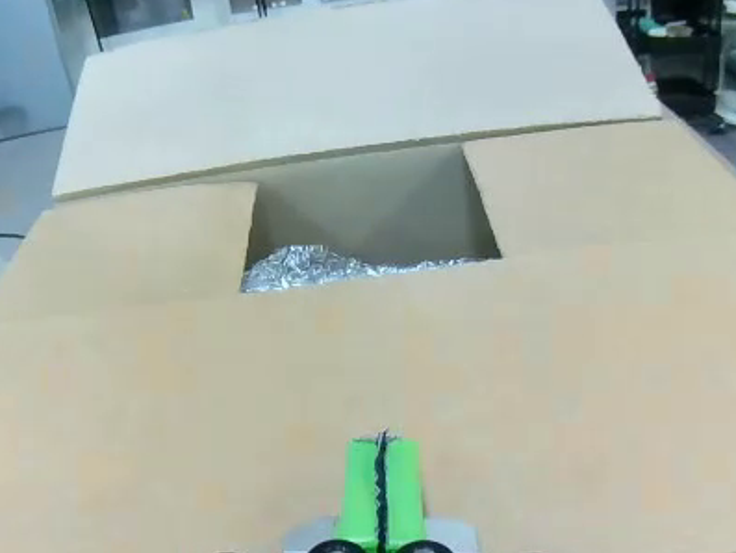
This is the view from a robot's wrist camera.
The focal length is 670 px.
Query: Say which is more distant from the camera: the surface at (x=280, y=134) or the surface at (x=581, y=175). Return JSON.
Result: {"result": "surface at (x=280, y=134)"}
Query: Depth of the surface at (x=618, y=177) from the viewer (inches)? No need to be exact. Return JSON.
Result: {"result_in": 12}
Query: From the camera's point of view, is the surface at (x=692, y=355) or the surface at (x=165, y=156) farther away? Return JSON.
Result: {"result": "surface at (x=165, y=156)"}
